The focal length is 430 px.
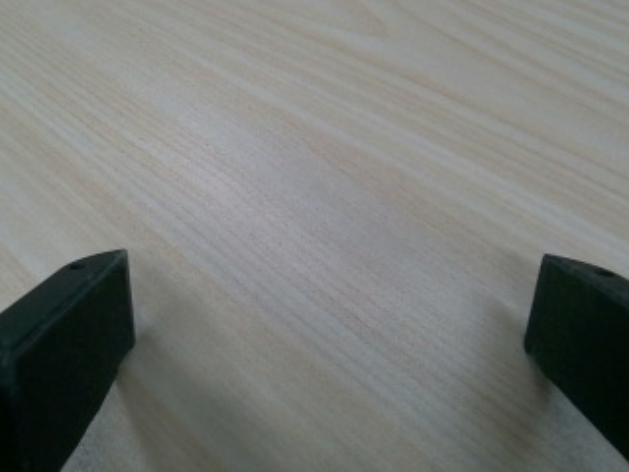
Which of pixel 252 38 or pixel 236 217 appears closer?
pixel 236 217

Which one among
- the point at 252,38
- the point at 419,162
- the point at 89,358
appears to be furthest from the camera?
the point at 252,38

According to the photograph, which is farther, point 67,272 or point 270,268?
point 270,268

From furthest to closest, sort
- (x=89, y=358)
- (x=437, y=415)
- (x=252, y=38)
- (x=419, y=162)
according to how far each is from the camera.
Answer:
(x=252, y=38) > (x=419, y=162) > (x=437, y=415) > (x=89, y=358)

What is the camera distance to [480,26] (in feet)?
0.51

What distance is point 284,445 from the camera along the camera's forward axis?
8.9cm

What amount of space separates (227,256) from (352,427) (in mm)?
50

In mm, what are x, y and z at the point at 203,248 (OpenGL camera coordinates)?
(-29, -3, -109)

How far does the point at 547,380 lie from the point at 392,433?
0.04 metres

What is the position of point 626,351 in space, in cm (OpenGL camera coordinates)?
(4.5, -1.7, -6.4)

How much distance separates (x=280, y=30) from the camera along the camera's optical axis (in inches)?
5.85

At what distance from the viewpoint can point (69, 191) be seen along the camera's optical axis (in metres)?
0.11

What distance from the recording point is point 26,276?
0.10 meters

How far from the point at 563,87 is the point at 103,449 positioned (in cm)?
16.5

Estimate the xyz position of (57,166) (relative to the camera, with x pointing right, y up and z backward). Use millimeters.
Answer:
(-74, 20, -118)

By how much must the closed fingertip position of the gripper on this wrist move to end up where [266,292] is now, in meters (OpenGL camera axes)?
(-0.013, -0.007, 0.008)

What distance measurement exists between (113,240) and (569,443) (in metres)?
0.12

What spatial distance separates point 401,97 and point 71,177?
0.334ft

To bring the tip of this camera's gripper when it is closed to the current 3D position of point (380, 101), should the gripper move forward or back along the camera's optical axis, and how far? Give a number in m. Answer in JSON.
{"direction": "forward", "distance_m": 0.023}

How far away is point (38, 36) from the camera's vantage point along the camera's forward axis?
0.466ft

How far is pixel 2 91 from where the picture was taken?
0.426 feet

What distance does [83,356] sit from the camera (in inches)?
2.54

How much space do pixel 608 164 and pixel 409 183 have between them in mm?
59

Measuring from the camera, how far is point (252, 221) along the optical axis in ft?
0.37

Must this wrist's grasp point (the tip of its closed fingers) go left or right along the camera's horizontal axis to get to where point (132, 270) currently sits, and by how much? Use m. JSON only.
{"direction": "left", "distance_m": 0.047}

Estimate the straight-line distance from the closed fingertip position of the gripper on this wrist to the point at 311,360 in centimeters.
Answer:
2.7

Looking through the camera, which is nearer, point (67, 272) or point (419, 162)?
point (67, 272)
